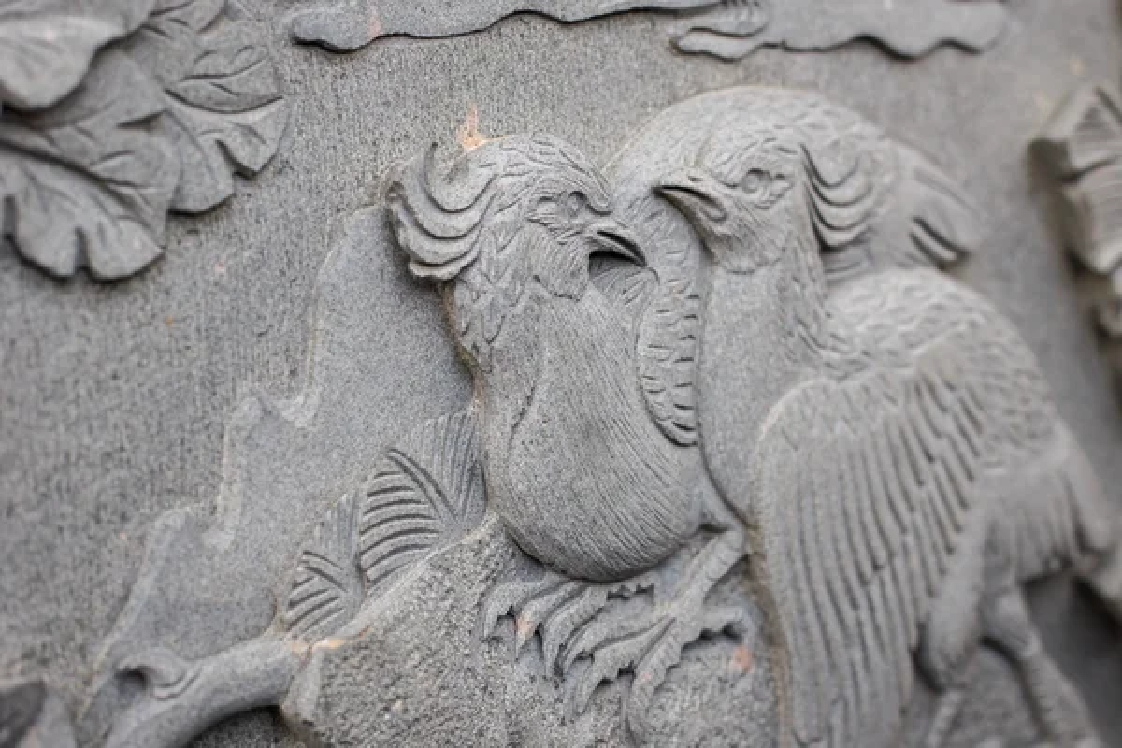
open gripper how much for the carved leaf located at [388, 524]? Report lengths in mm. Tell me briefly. Edge to edge, the carved leaf located at [388, 524] spans 33 mm.
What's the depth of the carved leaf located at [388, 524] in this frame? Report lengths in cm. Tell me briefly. The carved leaf located at [388, 524] has a depth from the camera of 72 cm.
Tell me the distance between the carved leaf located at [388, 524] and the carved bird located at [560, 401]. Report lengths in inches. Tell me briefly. Straight-line distance, the carved leaf located at [388, 524] to the carved bird located at [560, 401]: 3 in.
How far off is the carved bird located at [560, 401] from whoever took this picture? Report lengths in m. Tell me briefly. Measured from the camera, the carved bird located at [560, 401] is 0.74 m away.
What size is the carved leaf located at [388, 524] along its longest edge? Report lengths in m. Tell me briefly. Physically, the carved leaf located at [388, 524] is about 0.09 m in length.
